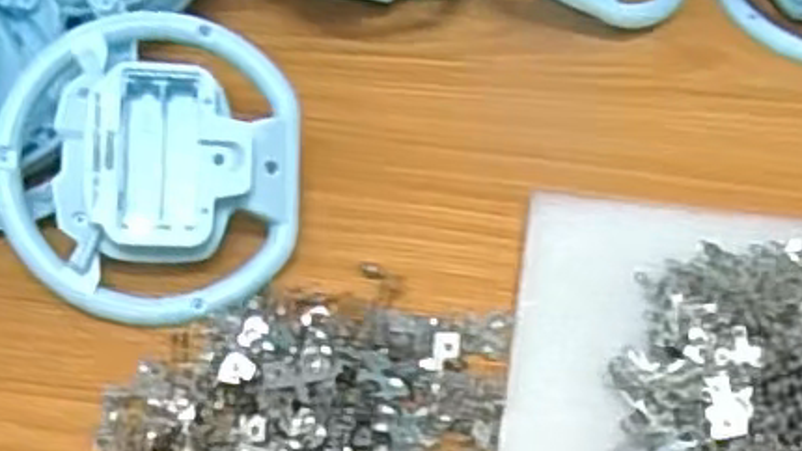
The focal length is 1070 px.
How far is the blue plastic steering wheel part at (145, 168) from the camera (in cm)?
35.5
